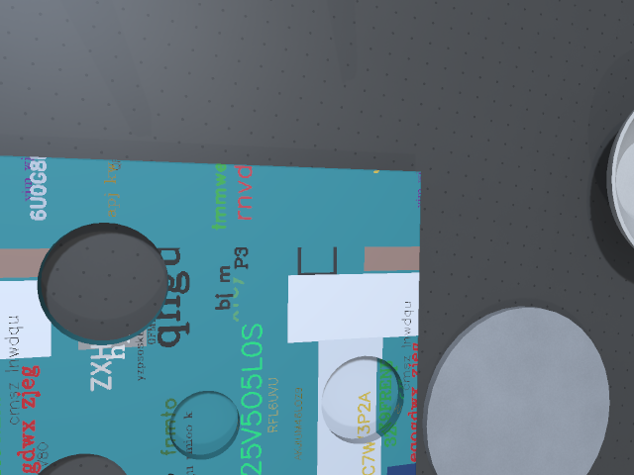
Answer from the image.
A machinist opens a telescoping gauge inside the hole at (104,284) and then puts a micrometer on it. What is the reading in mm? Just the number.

45

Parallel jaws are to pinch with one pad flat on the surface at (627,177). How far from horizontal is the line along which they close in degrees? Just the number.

90

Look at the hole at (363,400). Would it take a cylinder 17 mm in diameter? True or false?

true

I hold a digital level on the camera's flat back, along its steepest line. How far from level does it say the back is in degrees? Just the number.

17

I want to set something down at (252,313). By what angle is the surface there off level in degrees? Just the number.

0

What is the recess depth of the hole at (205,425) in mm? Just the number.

5

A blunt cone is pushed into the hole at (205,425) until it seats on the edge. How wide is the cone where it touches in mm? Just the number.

27

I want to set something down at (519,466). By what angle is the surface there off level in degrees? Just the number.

0

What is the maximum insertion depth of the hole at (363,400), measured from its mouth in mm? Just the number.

6

